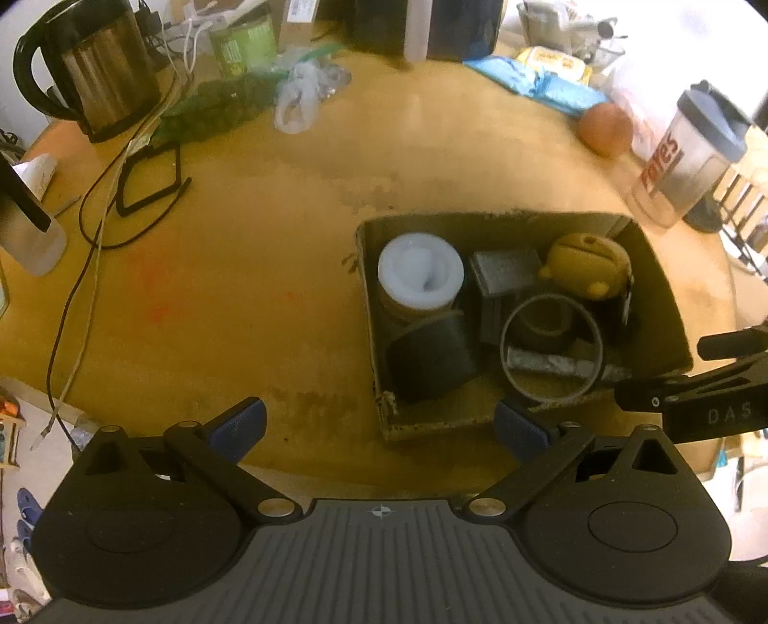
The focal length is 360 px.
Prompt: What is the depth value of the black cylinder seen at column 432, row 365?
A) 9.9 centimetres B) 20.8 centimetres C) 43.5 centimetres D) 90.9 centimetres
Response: B

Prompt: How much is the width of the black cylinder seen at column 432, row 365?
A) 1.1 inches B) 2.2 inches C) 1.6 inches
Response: B

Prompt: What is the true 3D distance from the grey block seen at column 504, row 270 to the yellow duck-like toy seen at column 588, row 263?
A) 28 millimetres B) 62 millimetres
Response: B

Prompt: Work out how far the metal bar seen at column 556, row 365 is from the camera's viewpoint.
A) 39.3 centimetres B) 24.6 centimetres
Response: B

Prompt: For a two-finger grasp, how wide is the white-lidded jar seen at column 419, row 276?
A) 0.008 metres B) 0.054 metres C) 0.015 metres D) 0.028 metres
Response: B

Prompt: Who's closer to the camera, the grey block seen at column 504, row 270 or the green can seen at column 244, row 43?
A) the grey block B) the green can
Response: A

